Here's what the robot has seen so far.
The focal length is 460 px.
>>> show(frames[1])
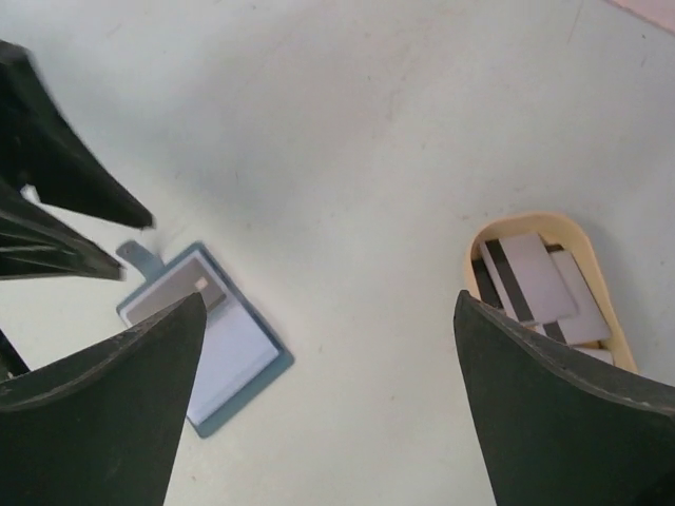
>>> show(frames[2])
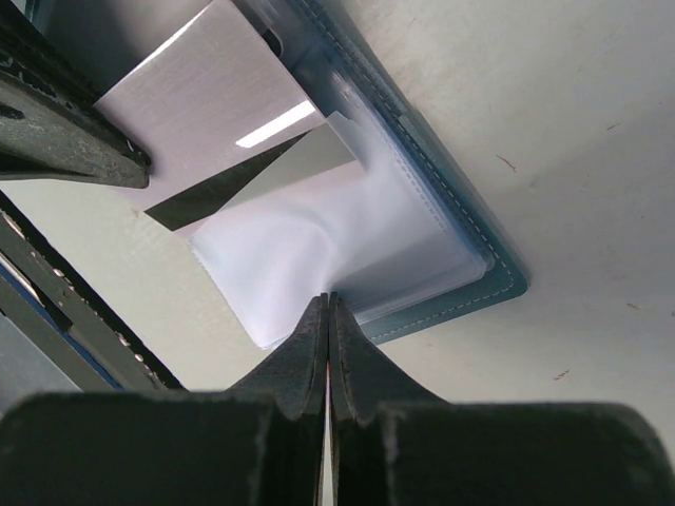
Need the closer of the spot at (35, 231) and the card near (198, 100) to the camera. card near (198, 100)
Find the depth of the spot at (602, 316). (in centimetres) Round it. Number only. 12
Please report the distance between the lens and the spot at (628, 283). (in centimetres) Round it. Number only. 11
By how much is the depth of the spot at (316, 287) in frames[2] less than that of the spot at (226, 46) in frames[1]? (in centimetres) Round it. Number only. 39
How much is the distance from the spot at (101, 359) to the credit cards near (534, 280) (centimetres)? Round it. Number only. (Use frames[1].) 37
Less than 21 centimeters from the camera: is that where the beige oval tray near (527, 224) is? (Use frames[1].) No
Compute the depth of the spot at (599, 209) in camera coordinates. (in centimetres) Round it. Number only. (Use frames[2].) 10
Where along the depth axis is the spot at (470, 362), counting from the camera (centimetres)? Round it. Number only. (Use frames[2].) 15
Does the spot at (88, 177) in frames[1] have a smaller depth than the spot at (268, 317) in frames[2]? No
